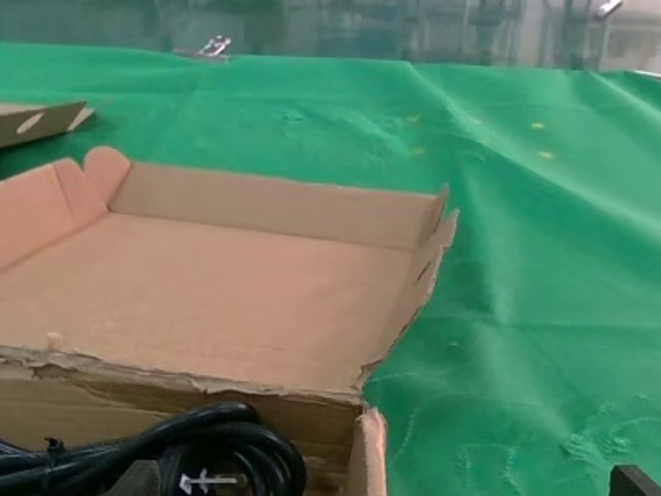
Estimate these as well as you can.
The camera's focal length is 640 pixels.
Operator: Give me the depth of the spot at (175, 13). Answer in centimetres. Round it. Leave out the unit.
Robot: 316
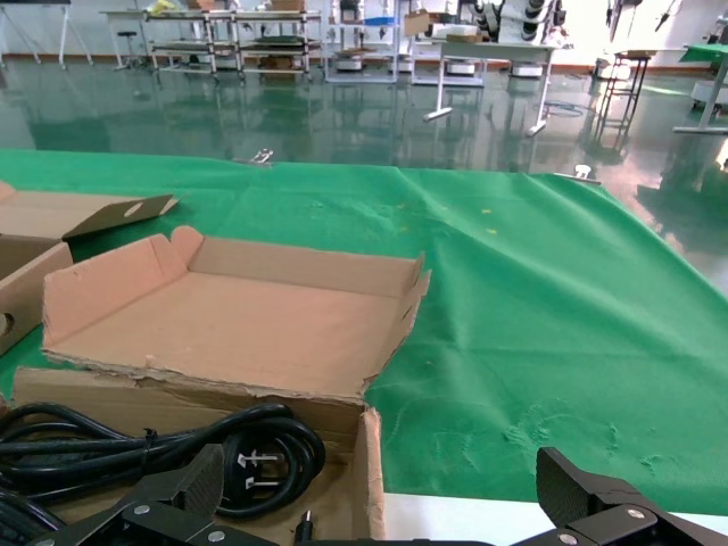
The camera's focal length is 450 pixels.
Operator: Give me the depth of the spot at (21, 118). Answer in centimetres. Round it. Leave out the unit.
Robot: 343
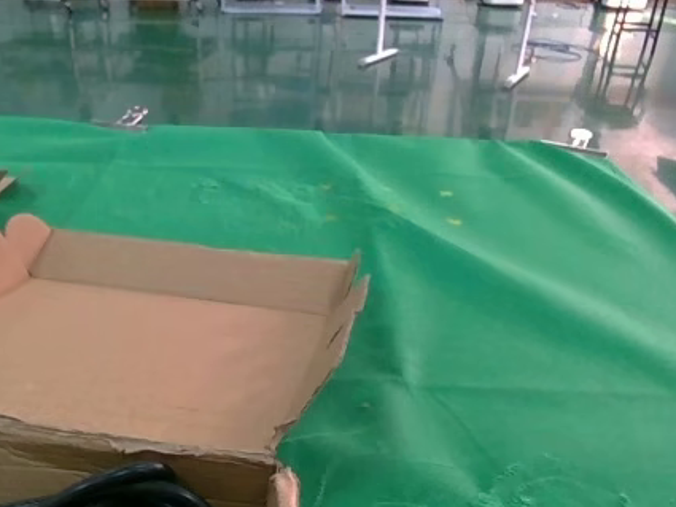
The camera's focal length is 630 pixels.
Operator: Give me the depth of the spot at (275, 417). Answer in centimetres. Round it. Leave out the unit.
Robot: 29
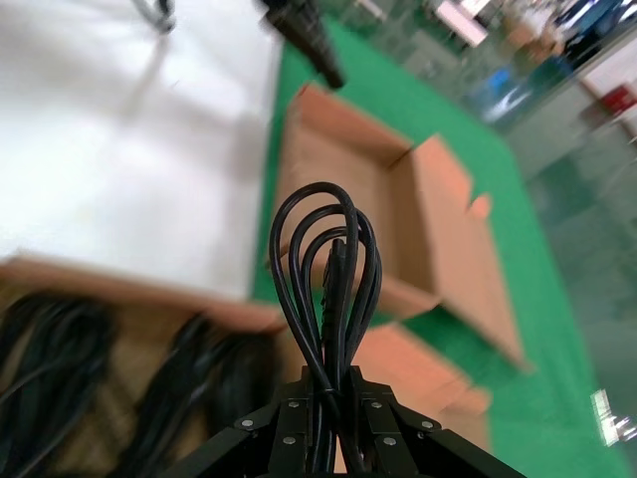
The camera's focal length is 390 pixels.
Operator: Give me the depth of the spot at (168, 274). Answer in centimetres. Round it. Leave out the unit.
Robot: 32
